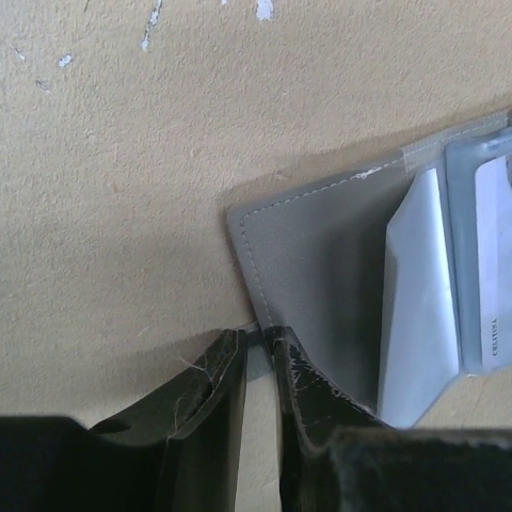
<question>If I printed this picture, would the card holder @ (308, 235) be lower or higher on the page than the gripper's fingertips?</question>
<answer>higher</answer>
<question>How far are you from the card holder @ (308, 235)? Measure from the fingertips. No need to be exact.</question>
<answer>approx 4 cm</answer>
